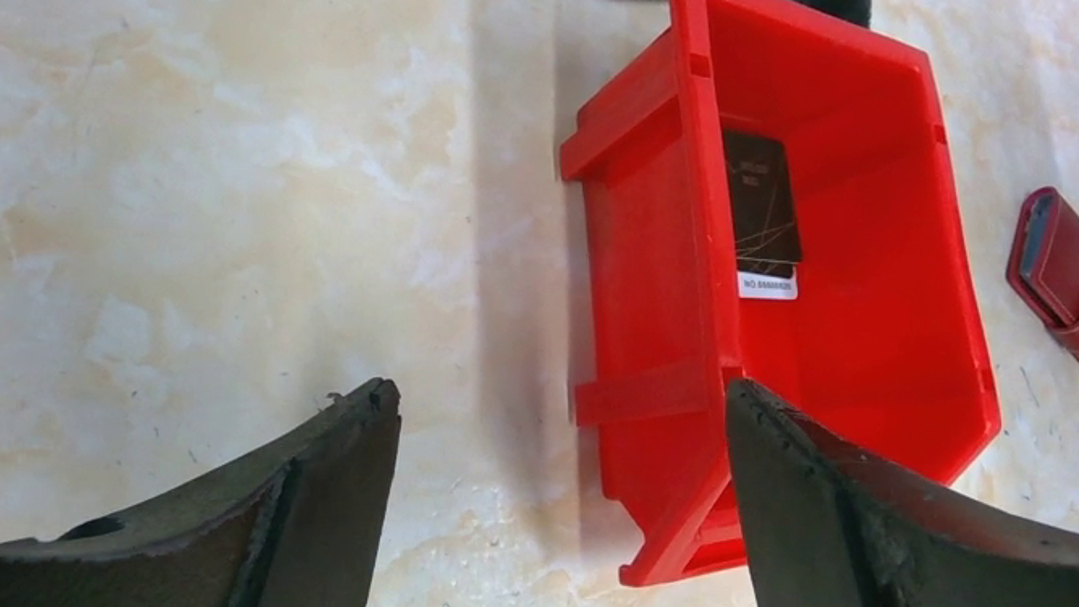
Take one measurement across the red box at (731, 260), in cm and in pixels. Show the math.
Physical size ≈ 13.0 cm
Endpoints: (593, 288), (958, 216)
Size in pixels = sqrt((958 - 593)^2 + (288 - 216)^2) = 372 px
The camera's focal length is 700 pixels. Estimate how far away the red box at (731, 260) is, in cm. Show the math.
Depth = focal length * physical size / size in pixels = 700 * 13.0 / 372 = 24.5 cm
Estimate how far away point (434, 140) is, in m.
0.240
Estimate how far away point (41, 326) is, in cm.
17.5
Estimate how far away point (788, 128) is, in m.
0.285
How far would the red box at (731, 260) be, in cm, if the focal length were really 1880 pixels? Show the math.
Depth = focal length * physical size / size in pixels = 1880 * 13.0 / 372 = 65.7 cm
